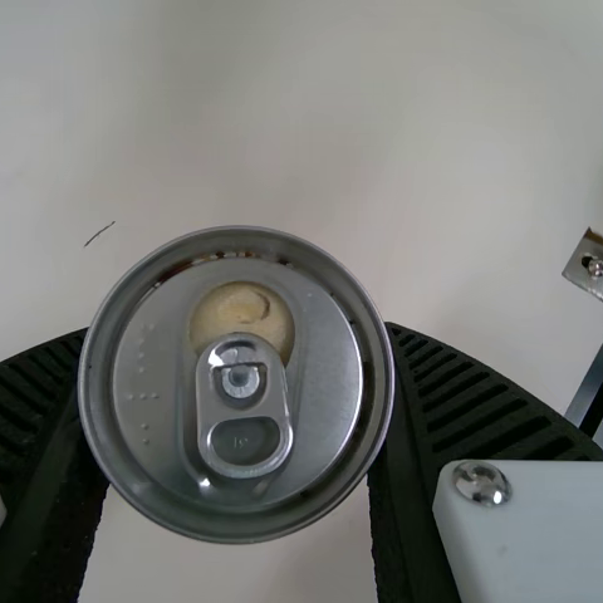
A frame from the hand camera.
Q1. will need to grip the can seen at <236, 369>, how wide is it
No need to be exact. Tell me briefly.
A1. roughly 60 millimeters

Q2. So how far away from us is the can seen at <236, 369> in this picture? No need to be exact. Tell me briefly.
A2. Maybe 93 millimeters.

